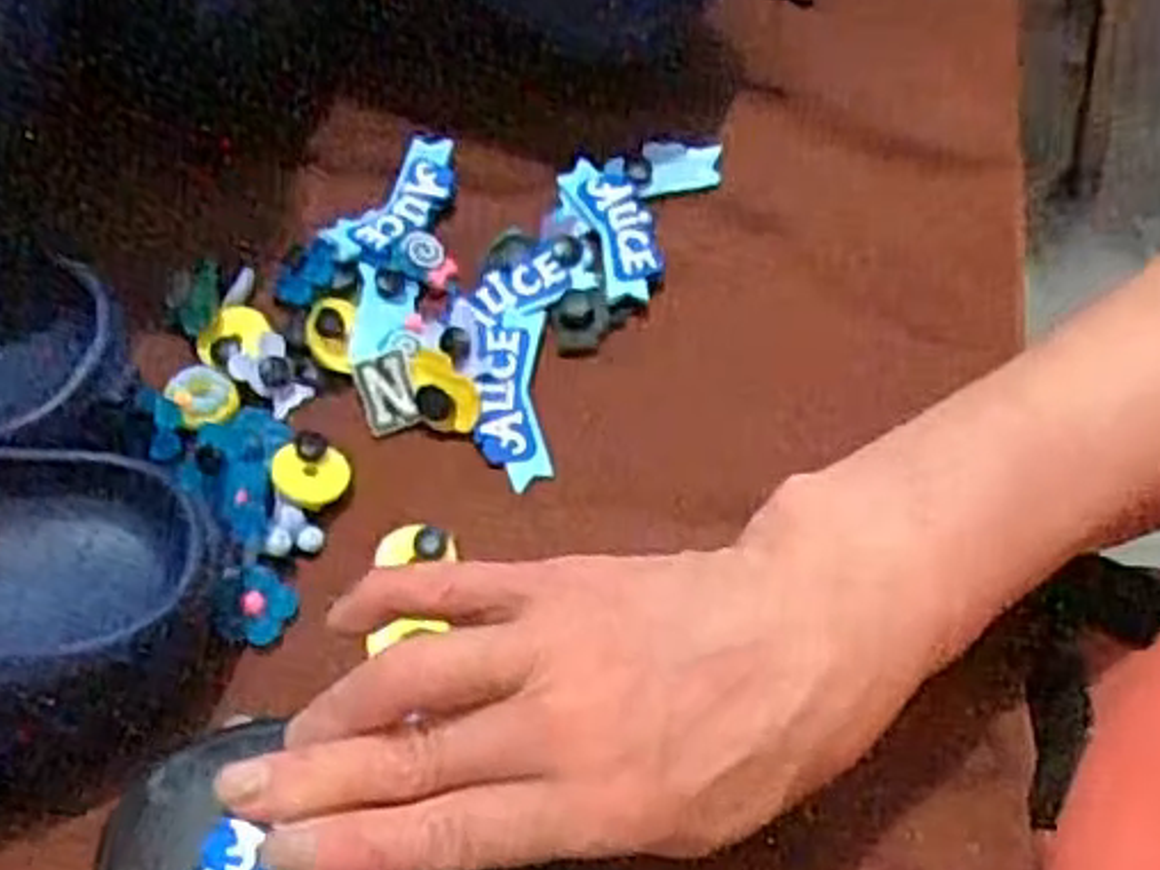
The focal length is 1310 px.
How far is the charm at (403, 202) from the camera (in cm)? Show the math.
Edges: (336, 259), (454, 143)
Physical span ≈ 5.7 cm
Span in pixels = sqrt((454 - 336)^2 + (259 - 143)^2) = 165 px
Depth = focal length * physical span / span in pixels = 1310 * 5.7 / 165 = 45.3 cm
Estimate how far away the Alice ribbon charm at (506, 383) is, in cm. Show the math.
Edges: (507, 292), (514, 493)
Physical span ≈ 6.4 cm
Span in pixels = sqrt((514 - 507)^2 + (493 - 292)^2) = 201 px
Depth = focal length * physical span / span in pixels = 1310 * 6.4 / 201 = 41.7 cm
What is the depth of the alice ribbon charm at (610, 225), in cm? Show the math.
Edges: (576, 162), (651, 299)
Physical span ≈ 5.3 cm
Span in pixels = sqrt((651 - 576)^2 + (299 - 162)^2) = 156 px
Depth = focal length * physical span / span in pixels = 1310 * 5.3 / 156 = 44.5 cm
